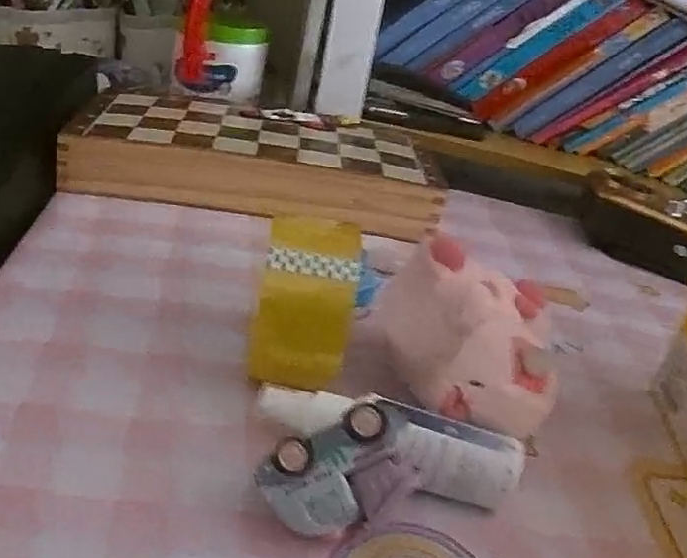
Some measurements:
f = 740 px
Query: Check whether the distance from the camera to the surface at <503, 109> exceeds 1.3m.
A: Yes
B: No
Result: B: No
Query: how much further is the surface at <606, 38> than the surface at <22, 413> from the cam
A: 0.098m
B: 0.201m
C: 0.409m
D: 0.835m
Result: C: 0.409m
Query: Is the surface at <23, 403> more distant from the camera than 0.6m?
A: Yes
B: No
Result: B: No
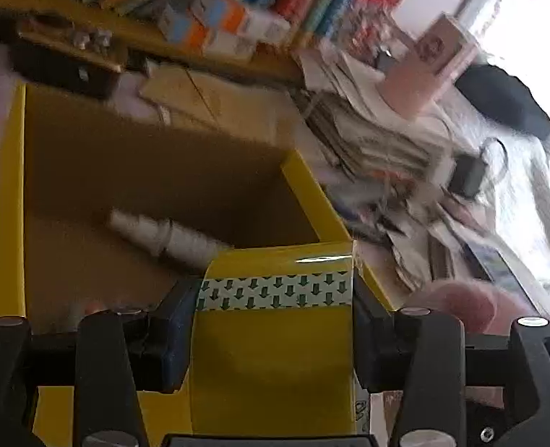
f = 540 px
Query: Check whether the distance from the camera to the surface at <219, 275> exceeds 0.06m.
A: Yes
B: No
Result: A: Yes
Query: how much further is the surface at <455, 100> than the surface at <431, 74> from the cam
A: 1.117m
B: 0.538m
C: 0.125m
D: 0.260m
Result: B: 0.538m
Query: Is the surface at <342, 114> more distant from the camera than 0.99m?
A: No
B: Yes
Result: A: No
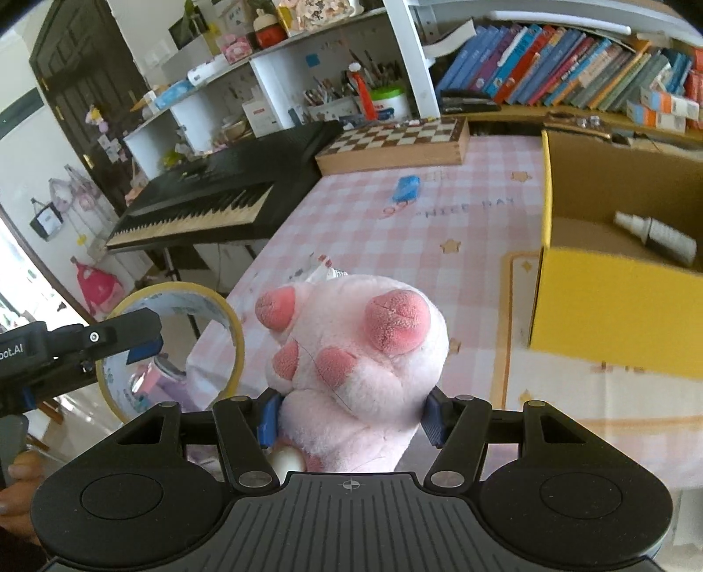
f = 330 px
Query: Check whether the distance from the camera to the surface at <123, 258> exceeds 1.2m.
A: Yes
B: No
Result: A: Yes
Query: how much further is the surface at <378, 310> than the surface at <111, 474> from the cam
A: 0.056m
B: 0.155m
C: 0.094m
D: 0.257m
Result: A: 0.056m
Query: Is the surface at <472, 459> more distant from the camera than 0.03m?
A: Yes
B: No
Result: A: Yes
